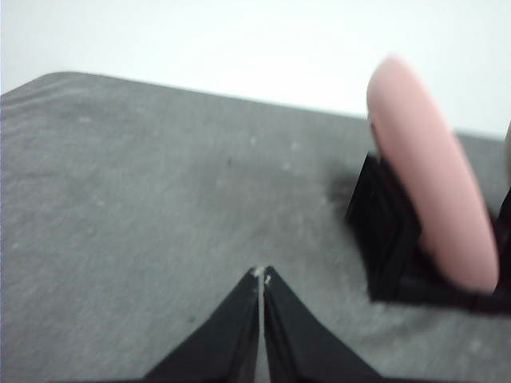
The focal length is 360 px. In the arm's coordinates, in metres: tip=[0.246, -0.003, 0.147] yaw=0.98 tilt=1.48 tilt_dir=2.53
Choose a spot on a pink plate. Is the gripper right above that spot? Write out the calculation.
Pink plate: pixel (436, 183)
Going straight down, the gripper lands: below the picture
Gap right in the picture ≈ 0.105 m
Gap up in the picture ≈ 0.103 m
Picture right, in the arm's axes = (cos(yaw), sin(yaw)) = (cos(0.98), sin(0.98)) = (0.557, 0.830)
Picture up, in the arm's axes = (-sin(yaw), cos(yaw)) = (-0.830, 0.557)
Move = gap right × picture right + gap up × picture up = 0.105 × (0.557, 0.830) + 0.103 × (-0.830, 0.557) = (-0.027, 0.145) m
Goal = tip + move = (0.246, -0.003) + (-0.027, 0.145) = (0.219, 0.142) m
Length of the move = √((-0.027)² + 0.145²) = 0.147 m
Lined up (within 0.02 m)? 0.147 ≥ 0.02, so no
